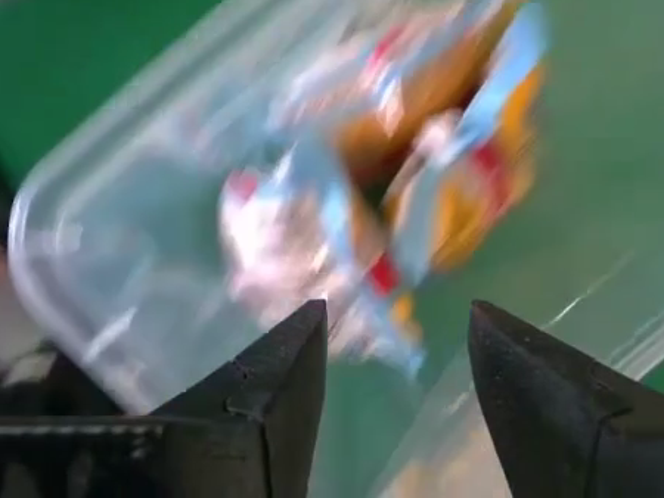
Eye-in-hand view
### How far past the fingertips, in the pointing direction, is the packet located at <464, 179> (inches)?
3.8 inches.

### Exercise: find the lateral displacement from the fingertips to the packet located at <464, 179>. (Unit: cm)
3.4 centimeters to the right.

